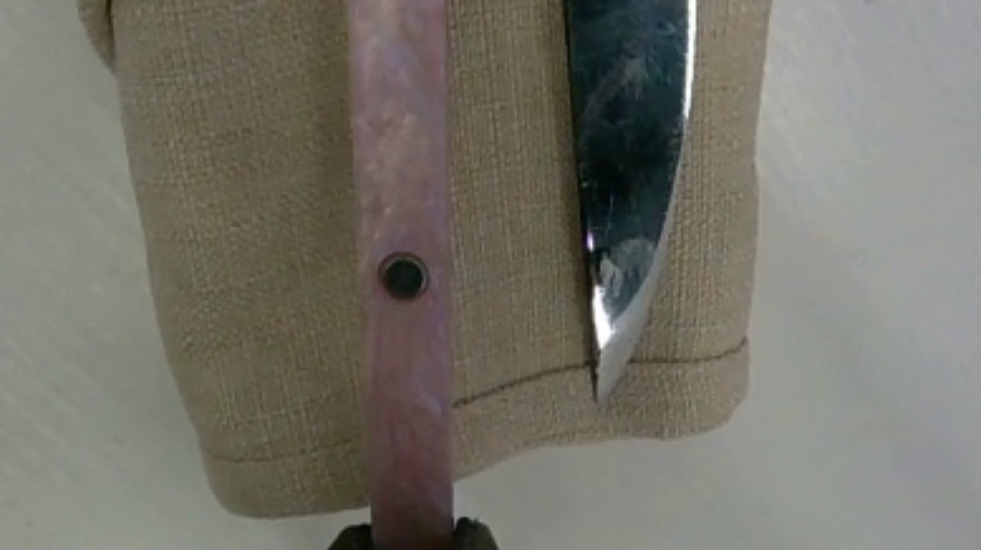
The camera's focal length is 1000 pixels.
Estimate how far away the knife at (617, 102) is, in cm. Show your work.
Real size ≈ 1.6 cm
Endpoints: (571, 102), (689, 102)
Apparent size = 689 - 571 = 118 px
Distance = focal length × real size / apparent size = 1000 × 1.6 / 118 = 13.6 cm
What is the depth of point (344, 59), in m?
0.123
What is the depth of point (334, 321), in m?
0.140
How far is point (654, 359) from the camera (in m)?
0.156
